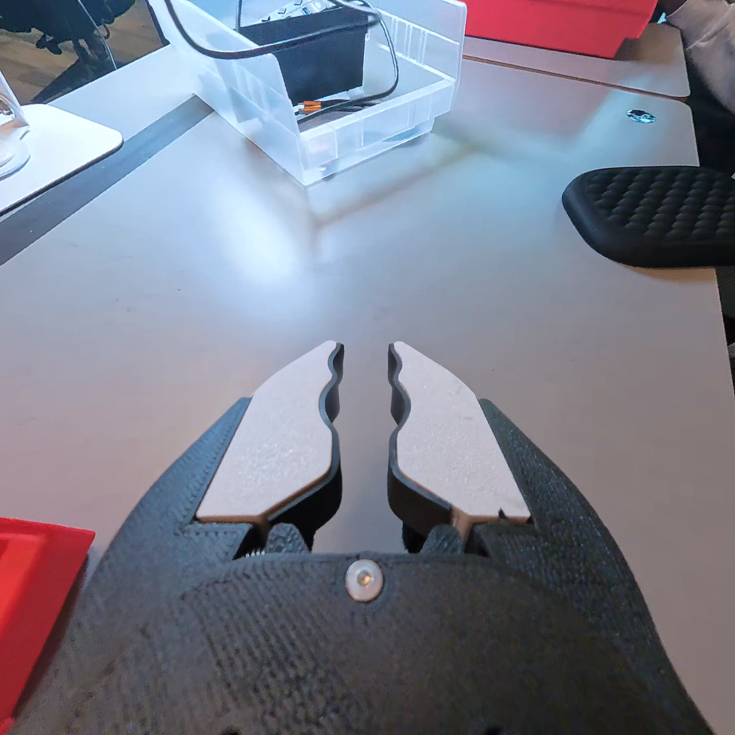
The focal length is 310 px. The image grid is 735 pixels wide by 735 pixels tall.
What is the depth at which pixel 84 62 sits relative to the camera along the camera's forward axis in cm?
158.1

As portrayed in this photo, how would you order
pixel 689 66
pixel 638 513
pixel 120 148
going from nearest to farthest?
pixel 638 513 < pixel 120 148 < pixel 689 66

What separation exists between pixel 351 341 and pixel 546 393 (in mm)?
142

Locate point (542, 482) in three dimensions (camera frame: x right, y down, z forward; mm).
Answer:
(39, 26, 70)

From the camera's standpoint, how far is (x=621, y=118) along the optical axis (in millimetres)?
409

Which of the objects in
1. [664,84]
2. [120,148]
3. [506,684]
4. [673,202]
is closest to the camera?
[506,684]

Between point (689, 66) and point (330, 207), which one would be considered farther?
point (689, 66)

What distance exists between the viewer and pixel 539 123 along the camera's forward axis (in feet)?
1.303

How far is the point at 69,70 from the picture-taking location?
1.614 m

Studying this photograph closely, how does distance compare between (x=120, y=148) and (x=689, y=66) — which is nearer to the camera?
(x=120, y=148)

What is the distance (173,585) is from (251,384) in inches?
6.68

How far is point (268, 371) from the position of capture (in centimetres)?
21.8

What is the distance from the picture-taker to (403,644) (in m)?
0.043

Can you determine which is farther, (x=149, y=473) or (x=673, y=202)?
(x=673, y=202)

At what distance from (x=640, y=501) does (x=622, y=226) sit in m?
0.232

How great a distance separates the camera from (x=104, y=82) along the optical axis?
42.0 cm

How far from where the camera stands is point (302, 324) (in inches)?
9.40

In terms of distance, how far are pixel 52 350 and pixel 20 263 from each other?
10.7cm

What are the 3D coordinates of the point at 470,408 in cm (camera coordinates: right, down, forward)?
(3.0, 1.2, 9.2)

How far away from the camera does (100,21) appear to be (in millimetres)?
1461

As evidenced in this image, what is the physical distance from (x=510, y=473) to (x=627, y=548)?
0.545 ft

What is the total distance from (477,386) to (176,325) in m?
0.225

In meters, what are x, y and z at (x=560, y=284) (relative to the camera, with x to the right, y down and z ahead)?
(0.164, -0.071, 0.266)
